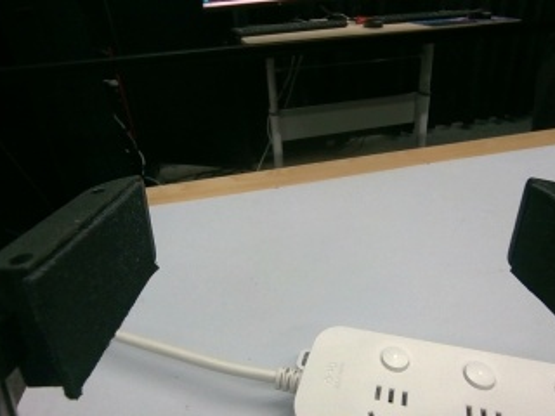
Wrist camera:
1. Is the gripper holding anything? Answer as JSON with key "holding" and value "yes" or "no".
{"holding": "no"}
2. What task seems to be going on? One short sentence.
A gripper seems to be getting ready to handle a power strip on a table.
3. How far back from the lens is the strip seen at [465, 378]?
0.18 m
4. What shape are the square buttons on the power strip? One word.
Round
